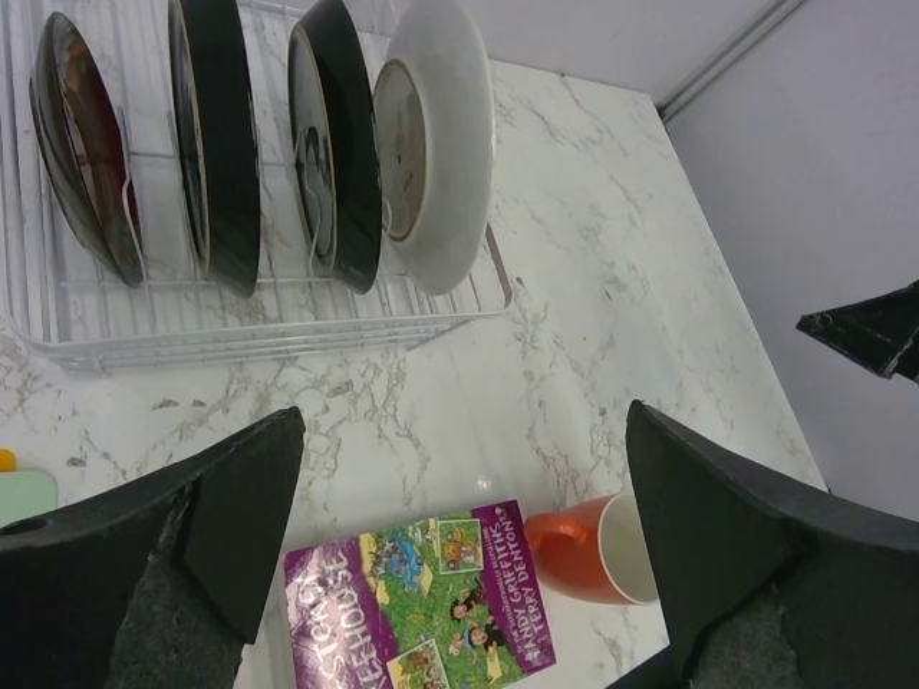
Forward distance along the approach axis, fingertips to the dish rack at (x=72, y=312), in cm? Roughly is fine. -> 18 cm
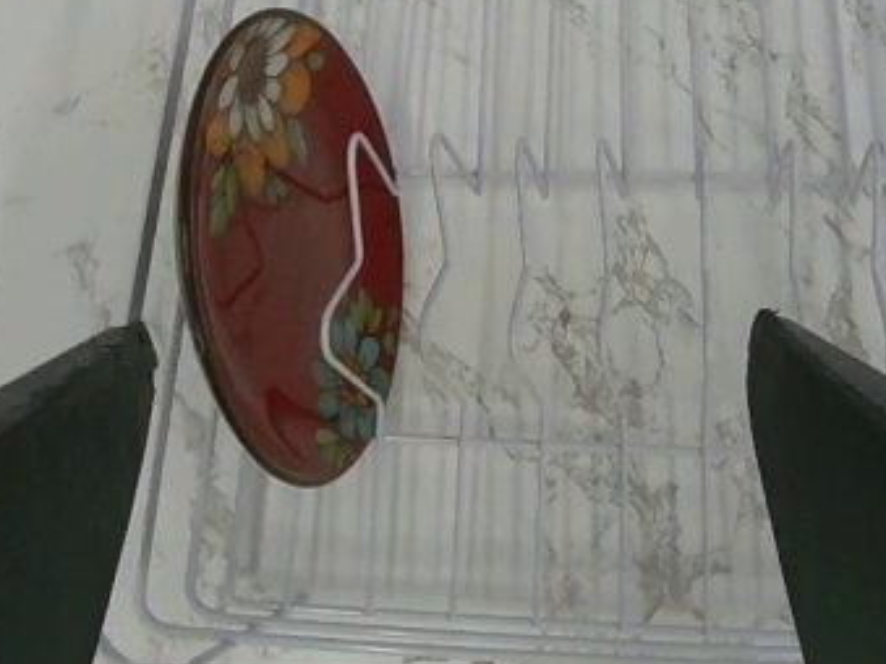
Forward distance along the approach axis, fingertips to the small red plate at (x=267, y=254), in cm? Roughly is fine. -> 13 cm
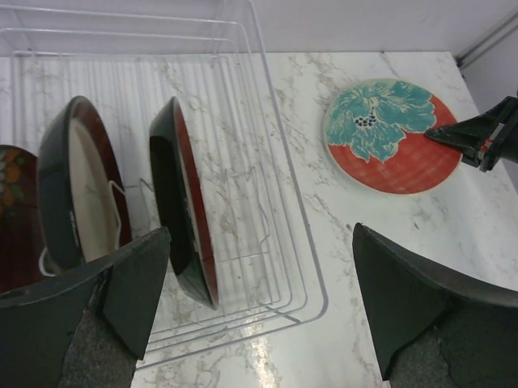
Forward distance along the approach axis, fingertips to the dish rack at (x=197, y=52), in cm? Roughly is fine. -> 40 cm
